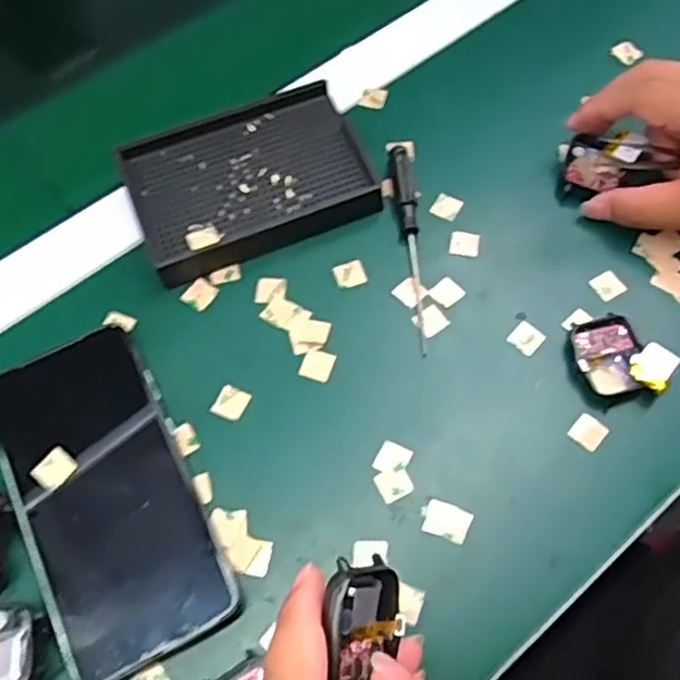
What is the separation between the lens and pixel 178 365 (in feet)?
1.274

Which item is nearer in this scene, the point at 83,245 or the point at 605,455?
the point at 605,455

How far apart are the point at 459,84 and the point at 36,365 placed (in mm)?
316

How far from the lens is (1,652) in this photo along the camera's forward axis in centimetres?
32.1

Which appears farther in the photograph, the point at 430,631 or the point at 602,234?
the point at 602,234

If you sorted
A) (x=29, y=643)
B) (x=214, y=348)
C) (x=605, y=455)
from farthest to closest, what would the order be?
(x=214, y=348) → (x=605, y=455) → (x=29, y=643)

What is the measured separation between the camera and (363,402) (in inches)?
14.88

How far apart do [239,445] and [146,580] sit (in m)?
0.076

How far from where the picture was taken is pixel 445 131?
45.7cm

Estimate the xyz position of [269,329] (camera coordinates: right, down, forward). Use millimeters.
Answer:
(-38, -7, 395)

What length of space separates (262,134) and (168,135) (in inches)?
2.28

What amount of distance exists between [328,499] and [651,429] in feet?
0.554

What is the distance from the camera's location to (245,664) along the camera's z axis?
325 millimetres

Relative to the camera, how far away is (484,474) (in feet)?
1.175

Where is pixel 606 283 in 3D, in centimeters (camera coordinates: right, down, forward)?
(15.2, -3.3, 39.5)

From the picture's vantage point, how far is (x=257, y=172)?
16.59 inches

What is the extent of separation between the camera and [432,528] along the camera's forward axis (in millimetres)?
348

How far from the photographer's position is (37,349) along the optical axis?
0.398 m

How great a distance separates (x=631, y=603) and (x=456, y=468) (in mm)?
200

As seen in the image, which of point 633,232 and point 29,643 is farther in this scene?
point 633,232

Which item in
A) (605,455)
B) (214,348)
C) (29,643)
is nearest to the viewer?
(29,643)

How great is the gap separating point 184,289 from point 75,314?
6.0 cm

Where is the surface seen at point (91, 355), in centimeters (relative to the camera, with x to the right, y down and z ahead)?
(-12.9, 0.7, 38.2)
